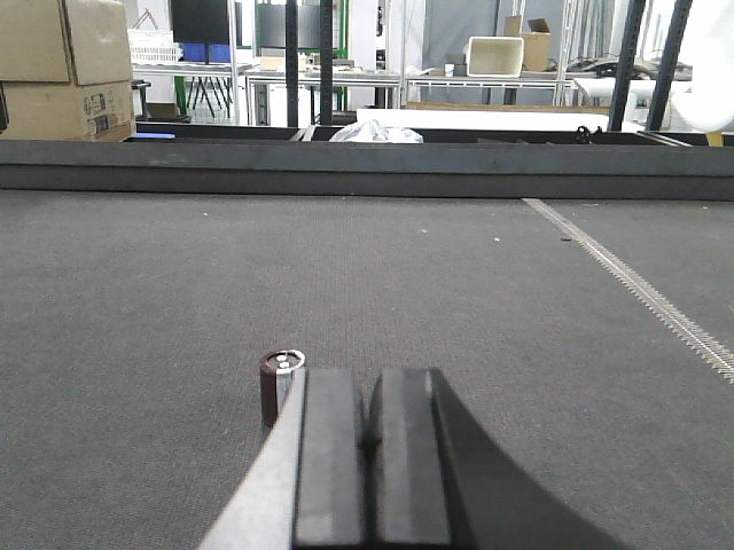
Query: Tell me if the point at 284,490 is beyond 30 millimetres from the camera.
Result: Yes
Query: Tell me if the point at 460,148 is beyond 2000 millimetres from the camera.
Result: No
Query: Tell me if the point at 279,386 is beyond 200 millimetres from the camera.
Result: Yes
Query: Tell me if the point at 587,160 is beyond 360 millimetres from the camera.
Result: Yes
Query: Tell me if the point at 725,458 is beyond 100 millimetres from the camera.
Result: Yes
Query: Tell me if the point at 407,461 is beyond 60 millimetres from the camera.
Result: Yes
